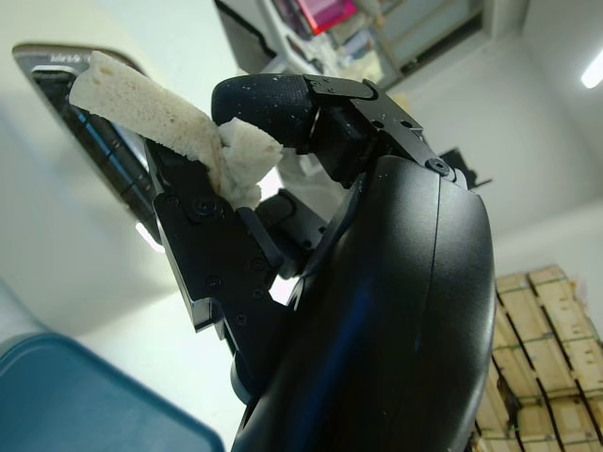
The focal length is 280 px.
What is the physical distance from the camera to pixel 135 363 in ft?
0.931

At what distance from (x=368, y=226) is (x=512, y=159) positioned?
422.7 centimetres

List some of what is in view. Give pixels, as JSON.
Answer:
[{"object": "bread", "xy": [151, 108]}]

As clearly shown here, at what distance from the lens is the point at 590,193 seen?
2.994 metres

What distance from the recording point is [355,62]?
167.3cm

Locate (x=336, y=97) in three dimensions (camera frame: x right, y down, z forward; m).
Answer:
(0.016, -0.047, 0.106)

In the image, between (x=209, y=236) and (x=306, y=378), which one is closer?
(x=306, y=378)

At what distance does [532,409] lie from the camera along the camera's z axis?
2.333m

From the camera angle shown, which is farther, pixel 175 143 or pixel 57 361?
pixel 57 361

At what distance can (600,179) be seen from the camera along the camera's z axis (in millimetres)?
2950

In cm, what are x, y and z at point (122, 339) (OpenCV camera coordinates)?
(-17.1, 11.6, 28.1)

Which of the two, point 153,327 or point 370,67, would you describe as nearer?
point 153,327

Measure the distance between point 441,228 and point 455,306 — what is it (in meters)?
0.018

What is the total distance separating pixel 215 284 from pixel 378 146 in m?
0.070

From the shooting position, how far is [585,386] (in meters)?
2.208

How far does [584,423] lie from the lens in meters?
2.060

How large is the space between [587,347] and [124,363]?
338.7 centimetres

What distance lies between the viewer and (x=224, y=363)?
37.2cm
